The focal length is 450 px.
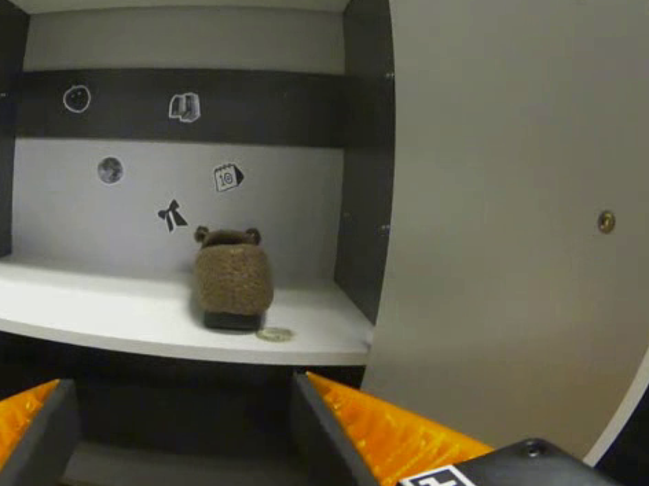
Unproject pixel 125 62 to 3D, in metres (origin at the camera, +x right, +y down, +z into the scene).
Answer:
(-0.275, -0.299, 0.535)

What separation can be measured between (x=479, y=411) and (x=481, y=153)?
0.158 metres

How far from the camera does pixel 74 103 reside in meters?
0.529

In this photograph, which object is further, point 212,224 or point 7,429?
point 212,224

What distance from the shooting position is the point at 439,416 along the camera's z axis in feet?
0.819

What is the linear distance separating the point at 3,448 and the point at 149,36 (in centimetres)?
63.4

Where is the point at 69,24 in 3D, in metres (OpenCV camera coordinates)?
(-0.369, -0.383, 0.504)

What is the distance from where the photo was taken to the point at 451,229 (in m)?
0.271

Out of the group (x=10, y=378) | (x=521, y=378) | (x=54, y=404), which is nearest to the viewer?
(x=54, y=404)

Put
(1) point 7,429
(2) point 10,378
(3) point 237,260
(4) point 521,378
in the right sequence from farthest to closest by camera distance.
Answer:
1. (2) point 10,378
2. (3) point 237,260
3. (4) point 521,378
4. (1) point 7,429

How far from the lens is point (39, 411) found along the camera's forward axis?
0.106m

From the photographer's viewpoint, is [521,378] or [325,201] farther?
[325,201]

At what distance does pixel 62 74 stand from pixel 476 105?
58.3 centimetres

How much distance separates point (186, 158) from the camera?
577mm

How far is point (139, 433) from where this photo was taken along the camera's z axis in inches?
17.61

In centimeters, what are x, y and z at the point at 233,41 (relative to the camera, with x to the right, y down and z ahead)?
(-11.6, -32.8, 56.1)

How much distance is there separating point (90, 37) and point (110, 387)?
0.597 m

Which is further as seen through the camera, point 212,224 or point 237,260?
point 212,224

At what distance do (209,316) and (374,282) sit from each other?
0.173 metres

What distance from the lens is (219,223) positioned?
60.1 cm

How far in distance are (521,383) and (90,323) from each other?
0.346 m

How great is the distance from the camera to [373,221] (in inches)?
18.66

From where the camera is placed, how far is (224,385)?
615 millimetres
